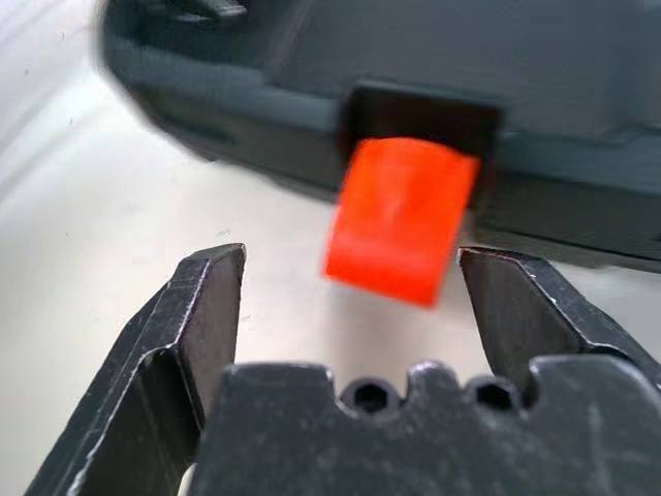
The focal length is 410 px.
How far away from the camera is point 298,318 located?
0.132 metres

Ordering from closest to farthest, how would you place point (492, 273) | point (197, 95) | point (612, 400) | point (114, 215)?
point (612, 400), point (492, 273), point (197, 95), point (114, 215)

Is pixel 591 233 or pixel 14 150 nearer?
pixel 591 233

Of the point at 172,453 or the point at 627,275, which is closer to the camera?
the point at 172,453

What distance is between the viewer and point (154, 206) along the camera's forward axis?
161 millimetres

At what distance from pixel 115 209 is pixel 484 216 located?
143mm

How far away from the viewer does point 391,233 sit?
94 millimetres

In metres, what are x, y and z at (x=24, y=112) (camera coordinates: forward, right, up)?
(0.196, -0.151, 0.068)

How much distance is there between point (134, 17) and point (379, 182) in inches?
3.79

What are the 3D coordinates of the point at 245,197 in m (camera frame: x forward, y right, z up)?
(0.152, -0.031, 0.019)

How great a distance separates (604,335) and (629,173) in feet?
0.129

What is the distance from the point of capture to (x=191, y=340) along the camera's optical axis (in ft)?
0.210

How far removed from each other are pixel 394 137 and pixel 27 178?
0.174 m

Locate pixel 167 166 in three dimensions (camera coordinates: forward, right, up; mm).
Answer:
(167, -66, 34)

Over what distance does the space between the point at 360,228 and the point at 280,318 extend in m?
0.052

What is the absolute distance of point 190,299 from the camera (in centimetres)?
6.8

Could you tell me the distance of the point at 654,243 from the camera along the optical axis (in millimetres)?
92

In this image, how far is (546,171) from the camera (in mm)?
84

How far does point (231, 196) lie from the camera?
154 mm

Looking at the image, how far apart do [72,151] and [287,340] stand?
137 millimetres

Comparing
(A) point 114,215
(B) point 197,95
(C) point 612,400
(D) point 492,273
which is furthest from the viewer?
(A) point 114,215

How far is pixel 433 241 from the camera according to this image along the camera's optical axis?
93mm
